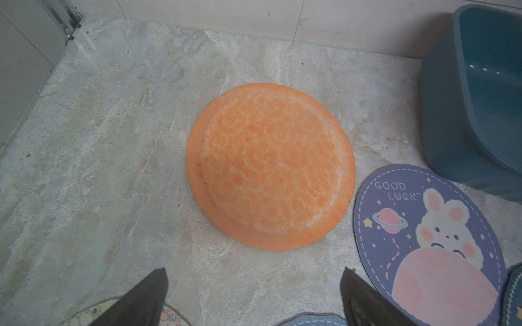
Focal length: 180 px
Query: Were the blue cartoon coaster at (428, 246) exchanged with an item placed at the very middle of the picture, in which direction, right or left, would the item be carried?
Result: right
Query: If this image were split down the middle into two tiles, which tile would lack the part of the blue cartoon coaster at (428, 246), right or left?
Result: left
